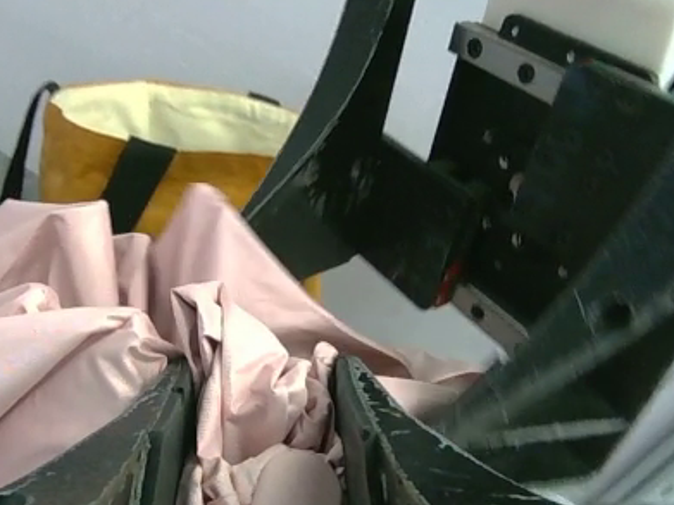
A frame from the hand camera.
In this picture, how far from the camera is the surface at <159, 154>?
444 mm.

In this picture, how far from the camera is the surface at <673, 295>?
155 mm.

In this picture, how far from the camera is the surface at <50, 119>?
478 mm.

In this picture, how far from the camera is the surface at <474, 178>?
229 mm.

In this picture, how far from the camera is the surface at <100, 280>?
170 mm.

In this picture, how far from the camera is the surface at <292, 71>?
753 mm.

